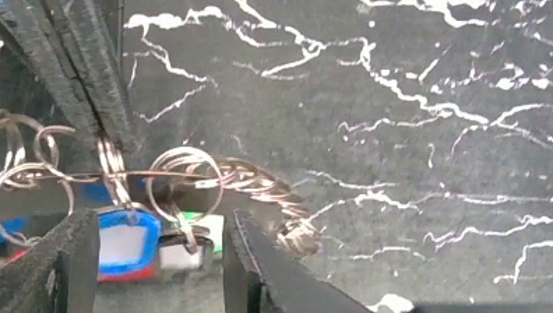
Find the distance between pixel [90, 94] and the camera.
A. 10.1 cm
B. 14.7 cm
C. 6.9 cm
B
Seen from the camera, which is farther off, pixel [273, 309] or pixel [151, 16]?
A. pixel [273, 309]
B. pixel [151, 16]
B
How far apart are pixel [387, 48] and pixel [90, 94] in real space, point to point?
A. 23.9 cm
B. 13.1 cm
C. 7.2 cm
A
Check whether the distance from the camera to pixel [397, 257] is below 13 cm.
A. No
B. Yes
A
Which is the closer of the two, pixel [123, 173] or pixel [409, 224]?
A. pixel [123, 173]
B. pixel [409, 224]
A
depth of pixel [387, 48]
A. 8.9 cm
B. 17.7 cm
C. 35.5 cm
C
